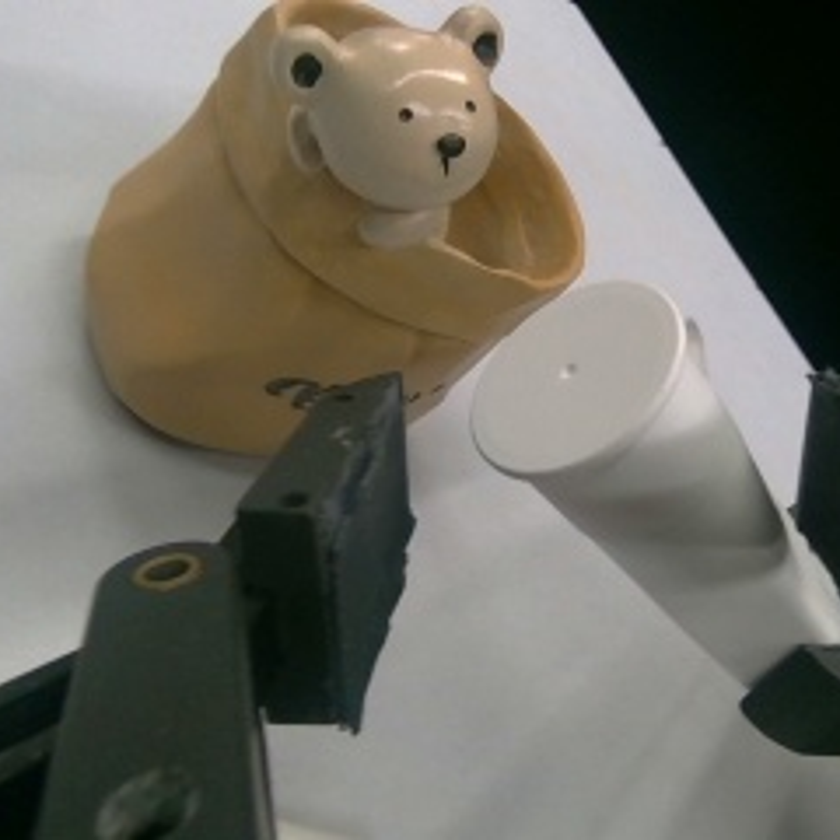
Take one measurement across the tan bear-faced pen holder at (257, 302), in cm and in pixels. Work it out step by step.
Real span ~ 7.1 cm
Opposite edges: (208, 99), (458, 378)
Apparent span = sqrt((458 - 208)**2 + (378 - 99)**2) = 375 px
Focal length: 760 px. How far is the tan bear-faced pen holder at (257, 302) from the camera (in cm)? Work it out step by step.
Distance = focal length * real span / apparent span = 760 * 7.1 / 375 = 14.4 cm
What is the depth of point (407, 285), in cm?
13.2
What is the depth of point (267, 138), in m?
0.122
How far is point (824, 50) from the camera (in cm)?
103.7
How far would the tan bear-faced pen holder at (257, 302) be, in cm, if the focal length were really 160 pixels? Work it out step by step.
Distance = focal length * real span / apparent span = 160 * 7.1 / 375 = 3.0 cm
